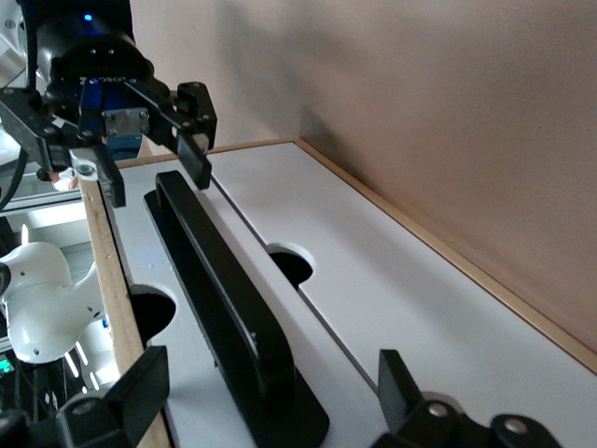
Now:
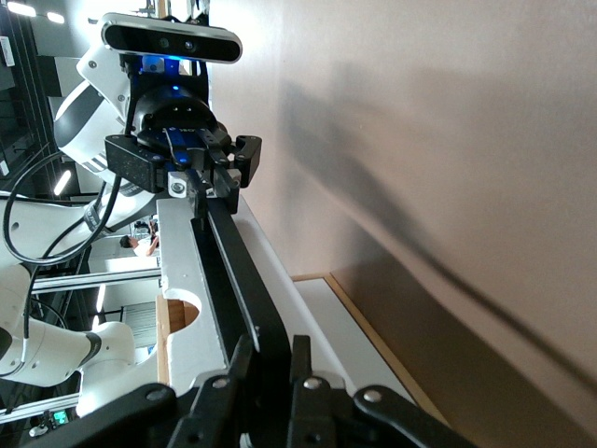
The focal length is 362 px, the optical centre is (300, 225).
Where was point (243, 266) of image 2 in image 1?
moved
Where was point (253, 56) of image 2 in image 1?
out of view
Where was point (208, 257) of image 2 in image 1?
moved
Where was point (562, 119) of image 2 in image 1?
out of view
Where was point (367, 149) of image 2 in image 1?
out of view
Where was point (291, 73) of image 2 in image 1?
out of view
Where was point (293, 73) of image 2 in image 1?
out of view
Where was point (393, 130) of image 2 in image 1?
out of view
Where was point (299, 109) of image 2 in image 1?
out of view
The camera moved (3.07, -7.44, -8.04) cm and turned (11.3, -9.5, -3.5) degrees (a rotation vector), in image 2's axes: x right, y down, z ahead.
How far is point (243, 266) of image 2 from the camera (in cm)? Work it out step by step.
In image 1: it moved, so can't triangulate
Depth by eye ≈ 17.9 cm
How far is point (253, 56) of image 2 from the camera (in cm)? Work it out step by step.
In image 1: out of view, so can't triangulate
Depth by eye ≈ 69.7 cm
